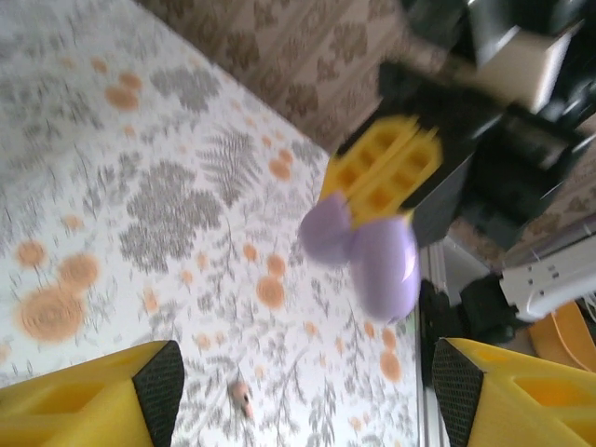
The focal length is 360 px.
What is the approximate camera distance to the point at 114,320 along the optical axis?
12.39 inches

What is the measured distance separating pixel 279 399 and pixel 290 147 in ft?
1.319

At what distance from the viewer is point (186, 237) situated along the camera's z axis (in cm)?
40.5

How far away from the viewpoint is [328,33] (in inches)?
24.14

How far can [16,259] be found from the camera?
29.4 cm

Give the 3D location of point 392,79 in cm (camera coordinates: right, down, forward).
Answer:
(4.7, -7.4, 18.4)

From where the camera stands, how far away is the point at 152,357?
7.9cm

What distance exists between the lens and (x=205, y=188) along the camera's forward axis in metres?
0.459

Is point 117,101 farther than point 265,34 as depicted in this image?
No

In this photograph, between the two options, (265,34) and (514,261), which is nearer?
(265,34)

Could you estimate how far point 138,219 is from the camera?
380 mm

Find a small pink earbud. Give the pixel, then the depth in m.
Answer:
(241,395), 0.341 m

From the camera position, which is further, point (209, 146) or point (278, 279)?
point (209, 146)

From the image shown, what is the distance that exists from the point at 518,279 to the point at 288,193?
0.340 metres

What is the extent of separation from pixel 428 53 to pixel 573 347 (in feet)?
2.387

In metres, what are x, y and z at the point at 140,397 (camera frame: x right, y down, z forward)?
(-0.032, 0.035, 0.072)

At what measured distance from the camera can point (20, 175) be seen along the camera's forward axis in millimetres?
330

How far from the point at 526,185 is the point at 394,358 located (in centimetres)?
40.6

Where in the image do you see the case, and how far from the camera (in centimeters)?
(372, 256), 12.9 centimeters
